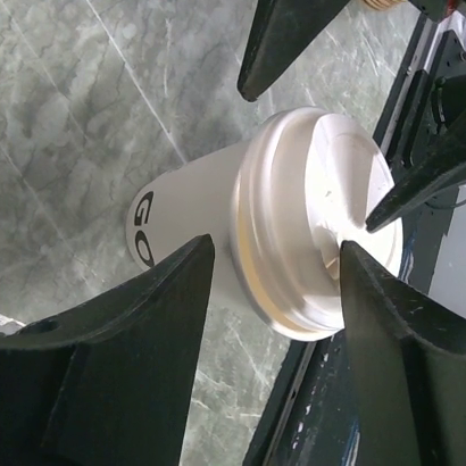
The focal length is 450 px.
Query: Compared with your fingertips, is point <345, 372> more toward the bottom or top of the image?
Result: bottom
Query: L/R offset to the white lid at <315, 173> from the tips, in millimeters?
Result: right: 13 millimeters
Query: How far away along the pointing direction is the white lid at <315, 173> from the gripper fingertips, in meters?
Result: 0.024 meters
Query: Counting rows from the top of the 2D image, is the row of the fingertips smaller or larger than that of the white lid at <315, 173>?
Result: larger
